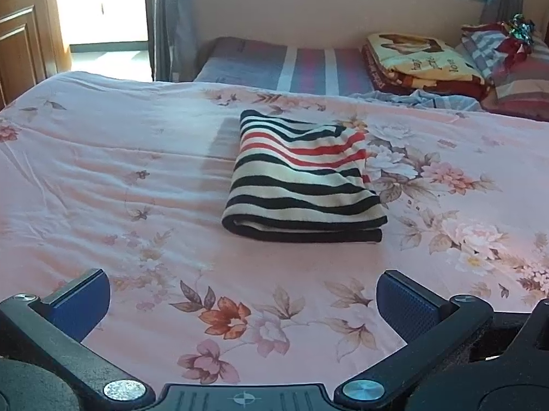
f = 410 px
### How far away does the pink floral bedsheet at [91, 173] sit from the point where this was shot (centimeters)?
~65.8 cm.

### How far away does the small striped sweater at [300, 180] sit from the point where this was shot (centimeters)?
~57.3 cm.

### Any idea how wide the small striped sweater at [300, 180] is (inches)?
~8.0 in.

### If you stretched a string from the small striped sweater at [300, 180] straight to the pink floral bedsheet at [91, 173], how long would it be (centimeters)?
~34.8 cm.

